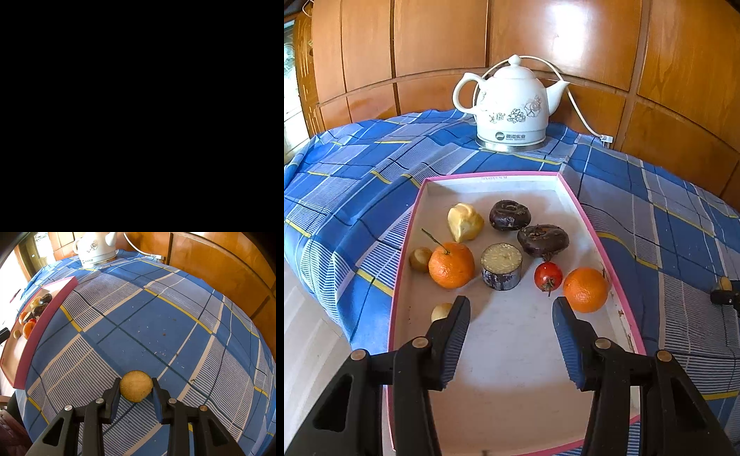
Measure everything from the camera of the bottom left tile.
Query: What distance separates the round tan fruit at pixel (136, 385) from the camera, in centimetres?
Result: 10.1 centimetres
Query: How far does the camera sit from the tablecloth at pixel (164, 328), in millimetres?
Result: 161 millimetres
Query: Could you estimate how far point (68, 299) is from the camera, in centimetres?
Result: 17.0 centimetres
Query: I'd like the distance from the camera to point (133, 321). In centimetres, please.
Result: 16.5 centimetres
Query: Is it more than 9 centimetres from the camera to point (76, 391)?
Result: yes
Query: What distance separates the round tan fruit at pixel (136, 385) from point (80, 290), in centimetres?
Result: 23.3 centimetres
